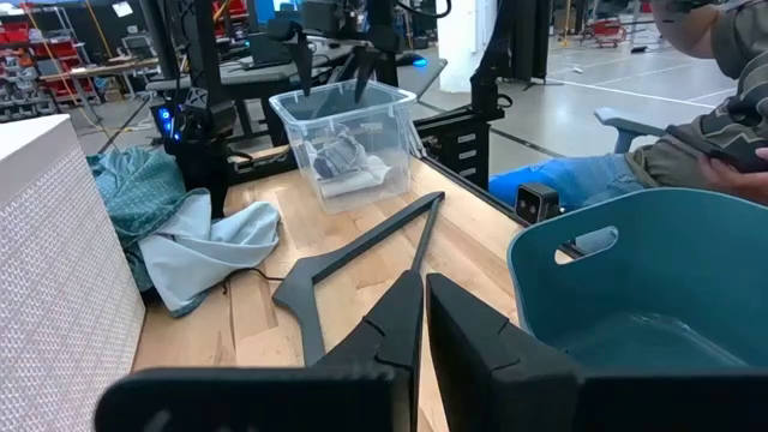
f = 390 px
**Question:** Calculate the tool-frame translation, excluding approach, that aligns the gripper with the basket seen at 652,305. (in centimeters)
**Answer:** right by 23.2 centimeters; down by 13.9 centimeters

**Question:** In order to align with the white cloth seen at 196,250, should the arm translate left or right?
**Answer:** left

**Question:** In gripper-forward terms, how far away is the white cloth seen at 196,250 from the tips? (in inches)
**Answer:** ~12.2 inches

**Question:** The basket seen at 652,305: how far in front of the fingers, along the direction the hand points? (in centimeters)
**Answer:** ~20.8 centimeters

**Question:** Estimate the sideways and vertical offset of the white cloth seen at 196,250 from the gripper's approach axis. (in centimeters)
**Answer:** left by 23.2 centimeters; down by 13.1 centimeters

